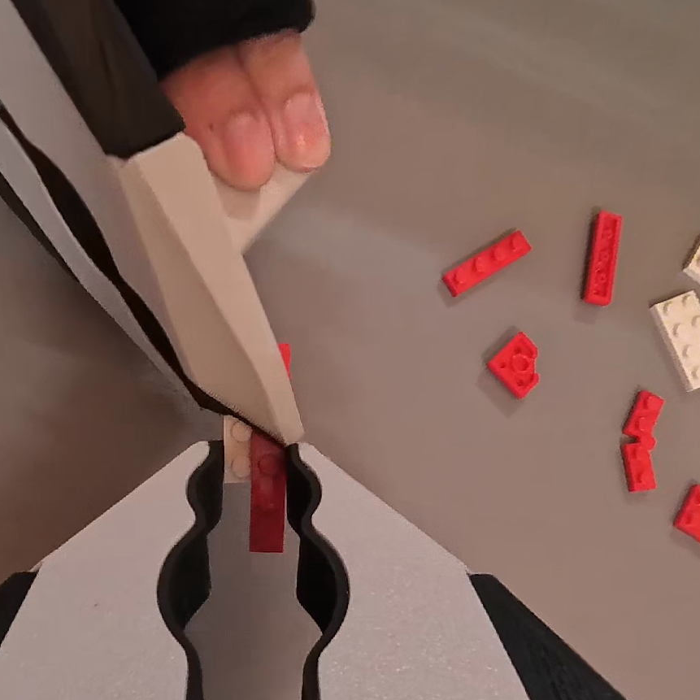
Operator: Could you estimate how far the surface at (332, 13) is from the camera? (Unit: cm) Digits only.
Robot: 26.2
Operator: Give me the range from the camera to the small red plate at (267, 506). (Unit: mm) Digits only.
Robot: 144
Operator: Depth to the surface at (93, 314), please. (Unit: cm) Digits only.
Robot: 20.3
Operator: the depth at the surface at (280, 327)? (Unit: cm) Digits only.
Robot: 21.8
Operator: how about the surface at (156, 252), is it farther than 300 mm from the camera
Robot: No
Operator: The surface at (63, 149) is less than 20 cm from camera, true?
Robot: Yes
